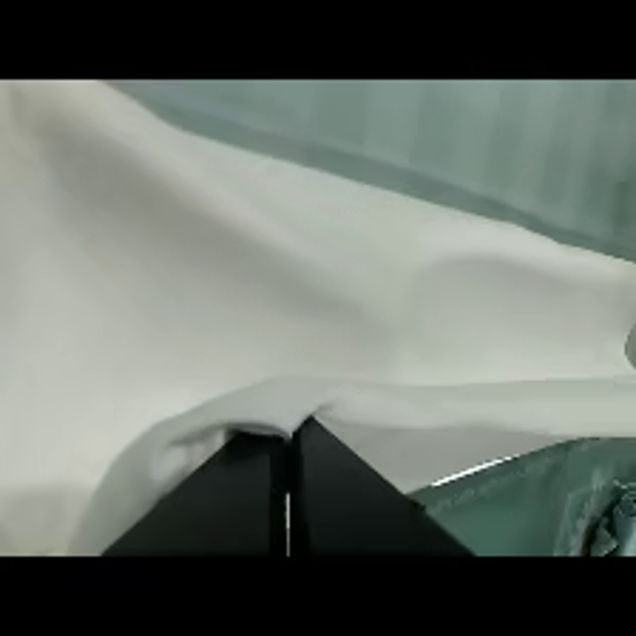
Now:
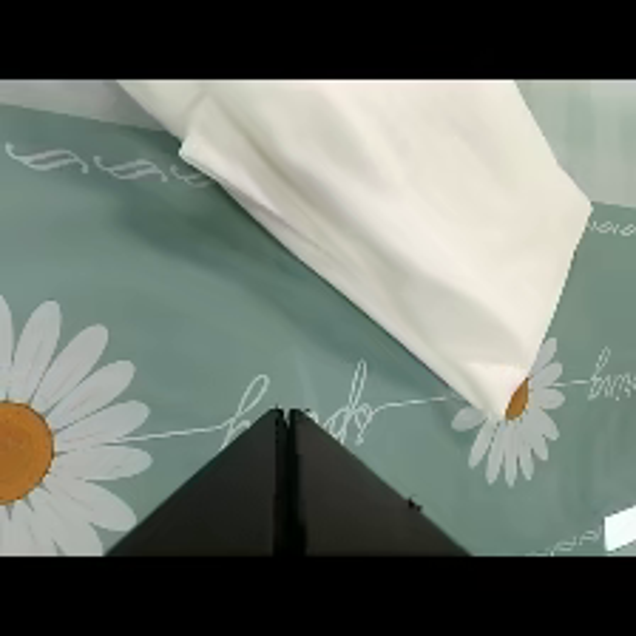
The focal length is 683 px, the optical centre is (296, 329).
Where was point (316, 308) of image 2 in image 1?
out of view
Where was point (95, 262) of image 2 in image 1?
out of view
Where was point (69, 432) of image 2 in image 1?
out of view
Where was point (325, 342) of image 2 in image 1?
out of view
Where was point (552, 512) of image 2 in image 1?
out of view
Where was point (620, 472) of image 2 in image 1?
out of view
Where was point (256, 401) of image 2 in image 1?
out of view
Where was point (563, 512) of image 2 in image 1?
out of view
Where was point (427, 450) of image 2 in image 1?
out of view
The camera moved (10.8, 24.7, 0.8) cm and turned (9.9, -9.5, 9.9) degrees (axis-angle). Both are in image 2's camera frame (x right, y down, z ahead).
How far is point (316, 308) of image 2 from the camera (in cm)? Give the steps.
Match in image 1: out of view, so can't triangulate
Depth by eye ≈ 34.7 cm
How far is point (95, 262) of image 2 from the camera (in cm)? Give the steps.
Match in image 1: out of view, so can't triangulate
Depth by eye ≈ 27.8 cm
